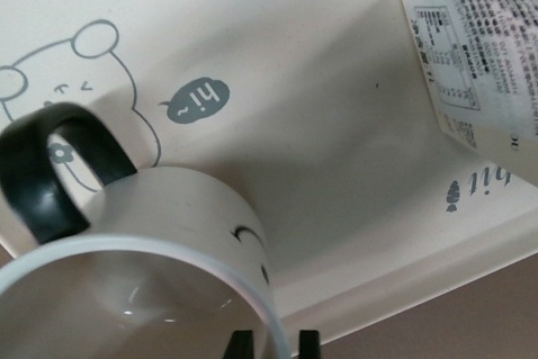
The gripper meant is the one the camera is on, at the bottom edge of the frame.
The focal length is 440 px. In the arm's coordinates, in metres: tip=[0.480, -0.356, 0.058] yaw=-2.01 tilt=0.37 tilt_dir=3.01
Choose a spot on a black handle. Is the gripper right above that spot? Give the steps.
Black handle: pixel (32, 186)
Where the gripper would land: (276, 356)
Offset right in the image ≈ -0.060 m
Offset up in the image ≈ 0.081 m
Image right, in the arm's axes = (cos(yaw), sin(yaw)) = (cos(-2.01), sin(-2.01)) = (-0.425, -0.905)
Image up, in the arm's axes = (-sin(yaw), cos(yaw)) = (0.905, -0.425)
Move = offset right × image right + offset up × image up = -0.060 × (-0.425, -0.905) + 0.081 × (0.905, -0.425) = (0.099, 0.020) m
Target = tip + move = (0.480, -0.356) + (0.099, 0.020) = (0.579, -0.336) m
Distance to move = √(0.099² + 0.020²) = 0.101 m
Lined up (within 0.02 m)? 0.101 ≥ 0.02, so no
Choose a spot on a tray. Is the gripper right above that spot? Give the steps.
Tray: pixel (239, 48)
Where the gripper would land: (276, 356)
Offset right in the image ≈ -0.006 m
Offset up in the image ≈ 0.103 m
Image right, in the arm's axes = (cos(yaw), sin(yaw)) = (cos(-2.01), sin(-2.01)) = (-0.425, -0.905)
Image up, in the arm's axes = (-sin(yaw), cos(yaw)) = (0.905, -0.425)
Move = offset right × image right + offset up × image up = -0.006 × (-0.425, -0.905) + 0.103 × (0.905, -0.425) = (0.096, -0.038) m
Target = tip + move = (0.480, -0.356) + (0.096, -0.038) = (0.576, -0.394) m
Distance to move = √(0.096² + (-0.038)²) = 0.103 m
Lined up (within 0.02 m)? 0.103 ≥ 0.02, so no
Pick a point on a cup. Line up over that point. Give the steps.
Cup: pixel (132, 296)
Where the gripper would land: (276, 356)
Offset right in the image ≈ -0.065 m
Offset up in the image ≈ -0.004 m
Image right, in the arm's axes = (cos(yaw), sin(yaw)) = (cos(-2.01), sin(-2.01)) = (-0.425, -0.905)
Image up, in the arm's axes = (-sin(yaw), cos(yaw)) = (0.905, -0.425)
Move = offset right × image right + offset up × image up = -0.065 × (-0.425, -0.905) + (-0.004) × (0.905, -0.425) = (0.024, 0.061) m
Target = tip + move = (0.480, -0.356) + (0.024, 0.061) = (0.504, -0.295) m
Distance to move = √(0.024² + 0.061²) = 0.066 m
Lined up before moving (within 0.02 m)? 0.066 ≥ 0.02, so no
